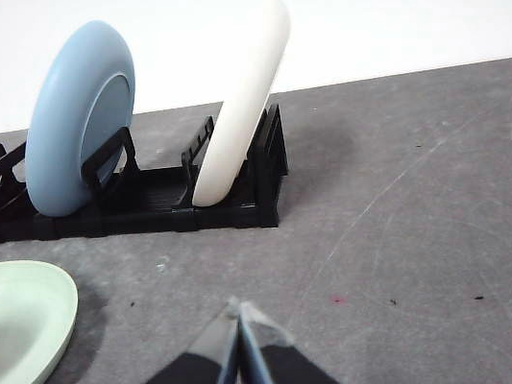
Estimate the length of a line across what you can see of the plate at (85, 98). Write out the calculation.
Real span ≈ 17.9 cm
Opposite edges: (39, 211), (117, 33)
Span in the image = √((117 - 39)² + (211 - 33)²) = 194 px
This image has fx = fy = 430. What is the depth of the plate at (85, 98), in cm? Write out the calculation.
Distance from the camera = focal length × real span / span in the image = 430 × 17.9 / 194 = 39.7 cm
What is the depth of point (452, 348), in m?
0.25
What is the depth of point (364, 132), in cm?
53.3
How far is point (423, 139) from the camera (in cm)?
48.6
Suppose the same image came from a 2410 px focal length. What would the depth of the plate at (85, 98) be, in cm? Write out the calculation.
Distance from the camera = focal length × real span / span in the image = 2410 × 17.9 / 194 = 222.4 cm
